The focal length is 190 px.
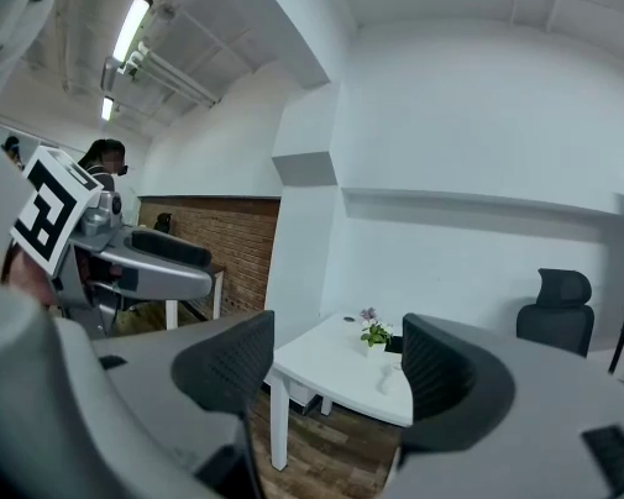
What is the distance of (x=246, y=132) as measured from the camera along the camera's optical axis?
1.549 meters

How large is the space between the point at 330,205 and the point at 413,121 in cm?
67.5

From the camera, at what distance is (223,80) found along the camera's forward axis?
1.908 m

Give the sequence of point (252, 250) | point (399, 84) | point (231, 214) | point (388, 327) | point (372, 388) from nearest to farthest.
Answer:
1. point (372, 388)
2. point (388, 327)
3. point (399, 84)
4. point (252, 250)
5. point (231, 214)

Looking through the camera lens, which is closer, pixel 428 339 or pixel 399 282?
pixel 428 339

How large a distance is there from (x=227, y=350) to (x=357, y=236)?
109.2cm

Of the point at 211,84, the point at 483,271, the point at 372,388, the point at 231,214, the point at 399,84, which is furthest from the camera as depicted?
the point at 211,84

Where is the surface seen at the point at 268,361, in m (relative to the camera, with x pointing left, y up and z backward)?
(0.024, -0.059, -0.093)

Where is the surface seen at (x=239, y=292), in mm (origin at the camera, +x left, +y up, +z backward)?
(663, -392, -1684)

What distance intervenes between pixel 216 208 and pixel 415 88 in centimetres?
208.4

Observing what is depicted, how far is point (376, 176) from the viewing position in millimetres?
892

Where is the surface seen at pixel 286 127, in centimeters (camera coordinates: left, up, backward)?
(18.1, 73.4, -100.2)

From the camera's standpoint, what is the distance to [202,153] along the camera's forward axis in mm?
1982

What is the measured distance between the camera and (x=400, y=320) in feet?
3.173

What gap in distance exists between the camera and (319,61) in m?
0.734

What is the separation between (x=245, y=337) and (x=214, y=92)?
11.140 feet

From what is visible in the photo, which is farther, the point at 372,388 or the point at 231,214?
the point at 231,214

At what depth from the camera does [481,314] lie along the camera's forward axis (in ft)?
2.406

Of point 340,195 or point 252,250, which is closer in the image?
point 340,195

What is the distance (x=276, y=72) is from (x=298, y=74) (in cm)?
100.4

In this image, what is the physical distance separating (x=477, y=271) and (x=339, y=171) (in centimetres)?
93.4

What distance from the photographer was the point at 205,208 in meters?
2.054

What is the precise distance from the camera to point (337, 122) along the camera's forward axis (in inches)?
34.14
